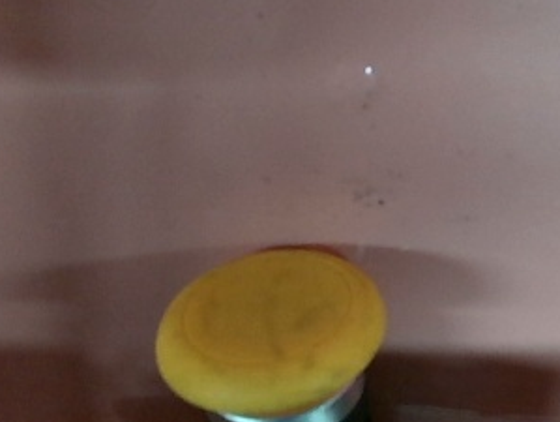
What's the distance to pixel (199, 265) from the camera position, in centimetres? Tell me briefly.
Pixel (199, 265) is at a depth of 14.9 cm.
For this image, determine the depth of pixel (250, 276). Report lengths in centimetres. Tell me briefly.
Pixel (250, 276) lies at roughly 13.7 cm from the camera.
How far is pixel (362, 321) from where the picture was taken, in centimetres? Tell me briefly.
The estimated depth of pixel (362, 321) from the camera is 12.6 cm.
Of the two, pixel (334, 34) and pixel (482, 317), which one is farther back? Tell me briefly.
Comparing pixel (334, 34) with pixel (482, 317), the object at greater depth is pixel (482, 317).
